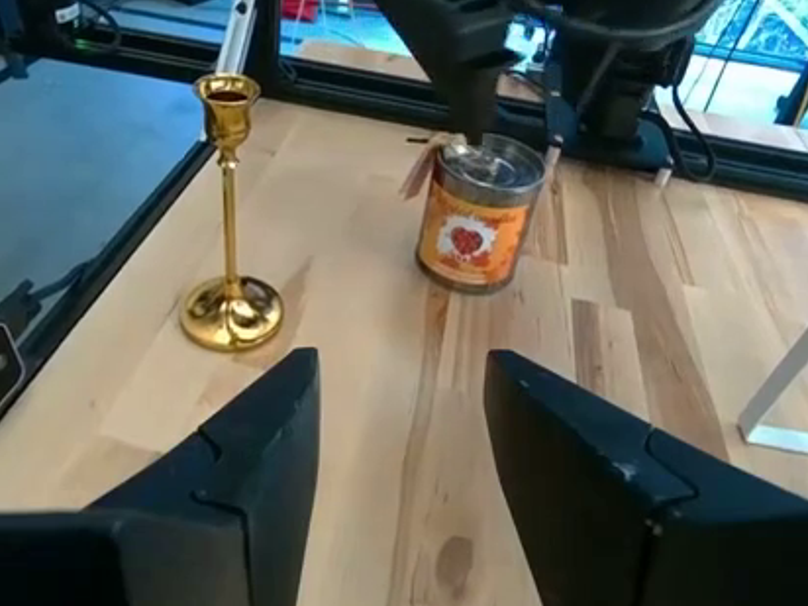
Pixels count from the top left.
Q1. Measure how far the cylindrical holder near (234, 308) is from the gripper's fingertips. [millimetres] Return JSON.
A1. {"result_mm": 311}

Q2. Sideways adjustment for the orange label near (469, 236), in millimetres? Return JSON. Count right as positive.
A2. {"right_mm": 67}

Q3. The orange label near (469, 236) — how far ahead of the fingertips along the approach axis, in millimetres? Return JSON.
A3. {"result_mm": 313}

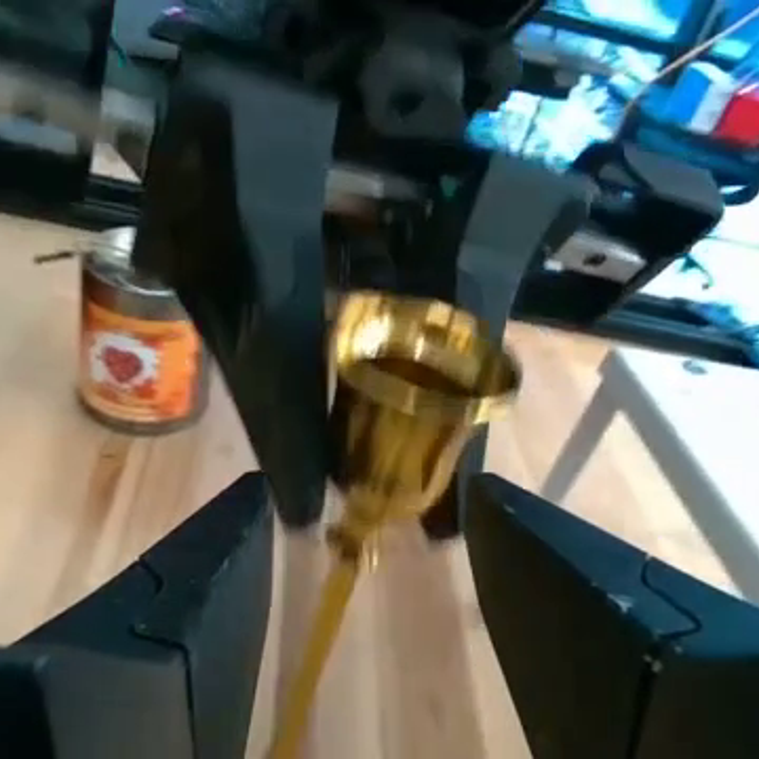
Q4. Measure how far the orange label near (138, 351) is from the gripper's fingertips. [millimetres] Return JSON.
A4. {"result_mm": 262}

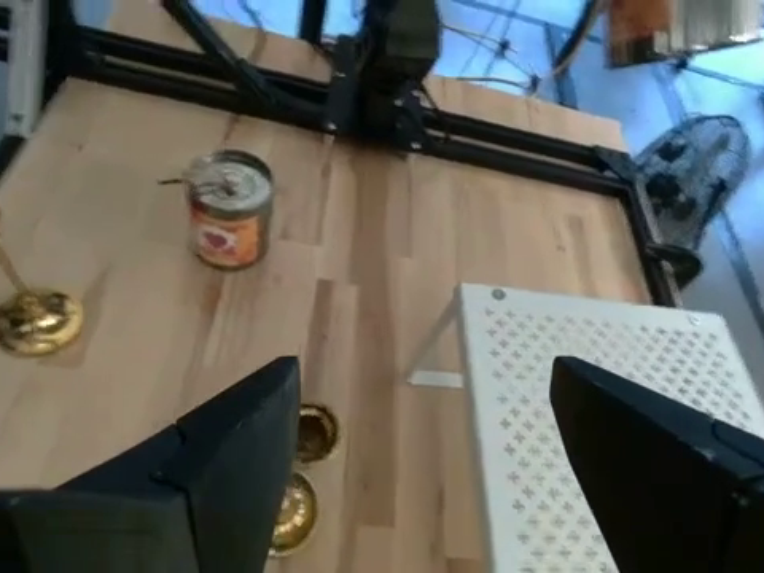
Q5. Measure how far the white perforated rack near (666, 347) is from the gripper's fingertips. [millimetres] Return JSON.
A5. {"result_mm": 341}

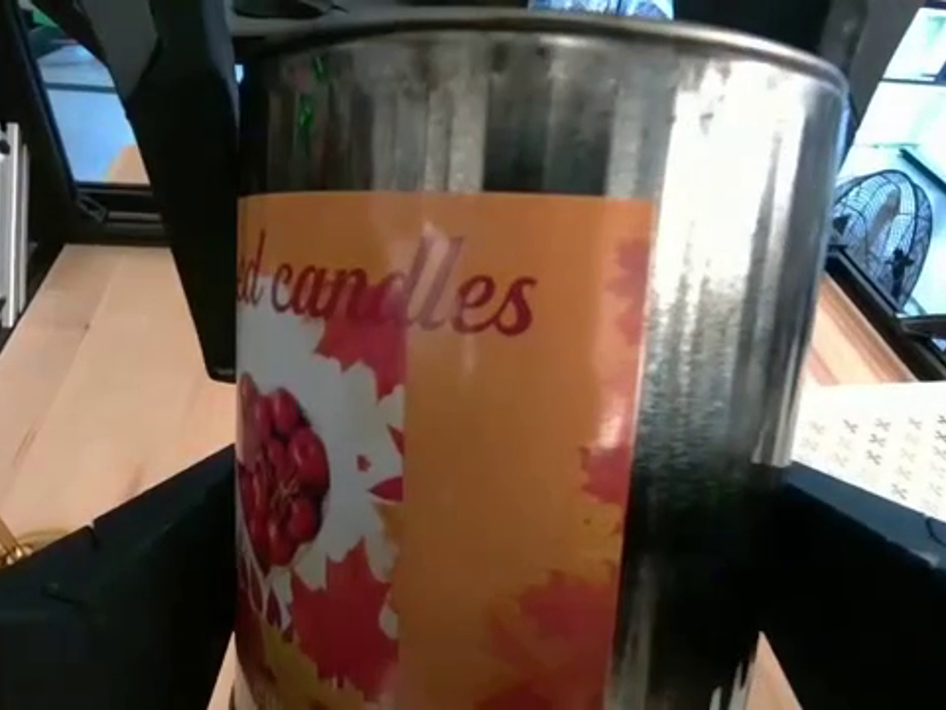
Q6. Measure how far the orange label near (440, 308) is from the gripper's fingertips. [millimetres] Return JSON.
A6. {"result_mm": 58}

